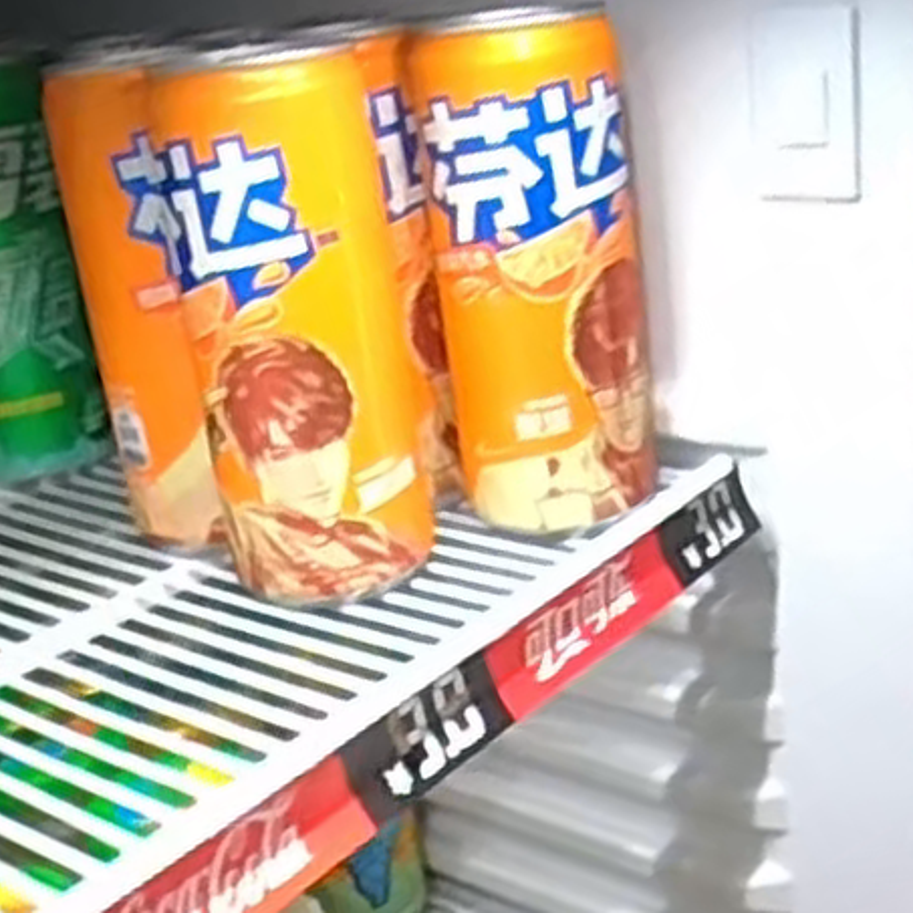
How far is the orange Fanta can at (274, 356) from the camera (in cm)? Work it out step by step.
Opposite edges: (244, 43), (352, 602)
Physical size ≈ 15.4 cm
Size in the image = √((352 − 244)² + (602 − 43)²) = 569 px
Focal length ≈ 1390 px
Depth = focal length × physical size / size in the image = 1390 × 15.4 / 569 = 37.6 cm
